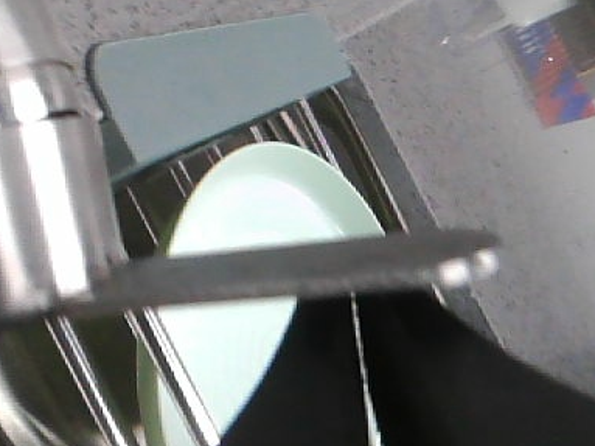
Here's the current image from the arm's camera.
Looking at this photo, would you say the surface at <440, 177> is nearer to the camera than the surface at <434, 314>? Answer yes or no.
no
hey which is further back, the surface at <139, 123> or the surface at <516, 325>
the surface at <516, 325>
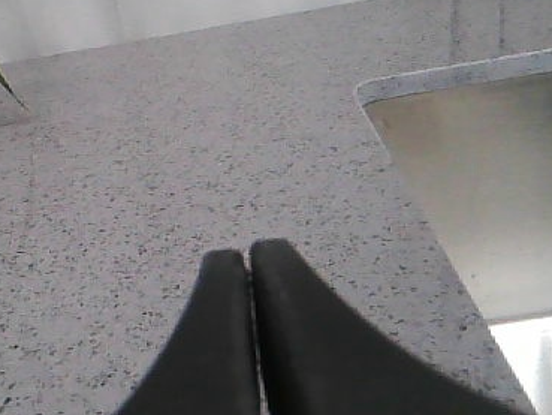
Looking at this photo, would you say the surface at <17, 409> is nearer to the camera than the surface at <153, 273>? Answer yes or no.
yes
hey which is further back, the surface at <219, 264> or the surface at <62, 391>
the surface at <62, 391>
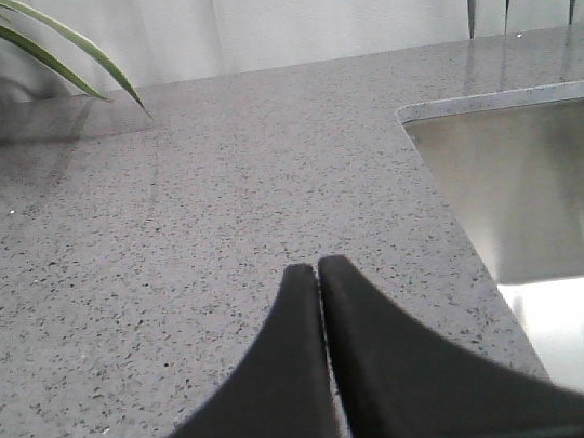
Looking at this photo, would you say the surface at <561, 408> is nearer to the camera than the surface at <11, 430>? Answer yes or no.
yes
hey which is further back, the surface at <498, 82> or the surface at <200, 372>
the surface at <498, 82>
